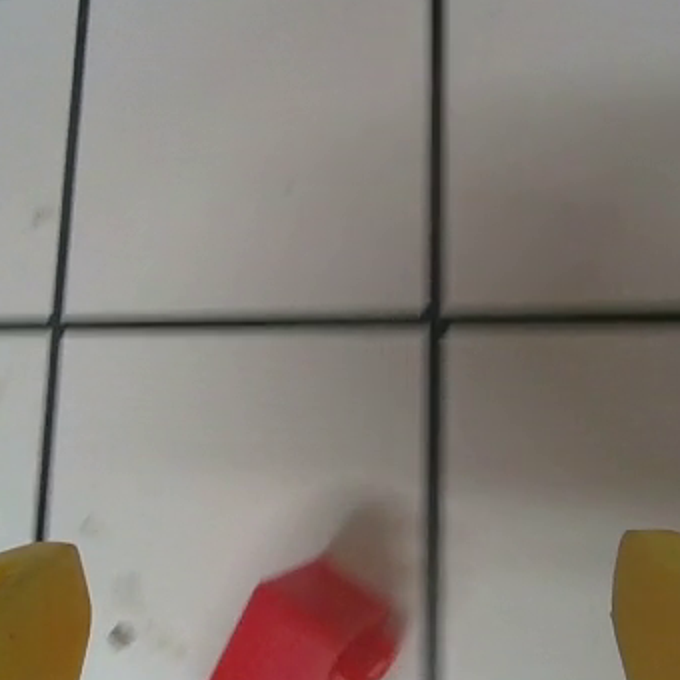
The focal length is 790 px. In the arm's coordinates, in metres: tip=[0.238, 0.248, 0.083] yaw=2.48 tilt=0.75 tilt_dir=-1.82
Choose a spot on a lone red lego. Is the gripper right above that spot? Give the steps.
Lone red lego: at (291, 663)
Going straight down, the gripper lands at: (475, 528)
Offset right in the image ≈ -0.028 m
Offset up in the image ≈ -0.021 m
Image right, in the arm's axes = (cos(yaw), sin(yaw)) = (cos(2.48), sin(2.48)) = (-0.789, 0.614)
Image up, in the arm's axes = (-sin(yaw), cos(yaw)) = (-0.614, -0.789)
Move = offset right × image right + offset up × image up = -0.028 × (-0.789, 0.614) + (-0.021) × (-0.614, -0.789) = (0.035, -0.001) m
New position = tip + move = (0.238, 0.248) + (0.035, -0.001) = (0.273, 0.247) m
Distance to move = √(0.035² + (-0.001)²) = 0.035 m
Lined up (within 0.02 m)? 0.035 ≥ 0.02, so no
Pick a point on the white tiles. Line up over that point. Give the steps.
White tiles: at (251, 145)
Going straight down, the gripper lands at: (475, 528)
Offset right in the image ≈ -0.049 m
Offset up in the image ≈ 0.090 m
Image right, in the arm's axes = (cos(yaw), sin(yaw)) = (cos(2.48), sin(2.48)) = (-0.789, 0.614)
Image up, in the arm's axes = (-sin(yaw), cos(yaw)) = (-0.614, -0.789)
Move = offset right × image right + offset up × image up = -0.049 × (-0.789, 0.614) + 0.090 × (-0.614, -0.789) = (-0.017, -0.101) m
New position = tip + move = (0.238, 0.248) + (-0.017, -0.101) = (0.221, 0.147) m
Distance to move = √((-0.017)² + (-0.101)²) = 0.102 m
Lined up already (within 0.02 m)? 0.102 ≥ 0.02, so no
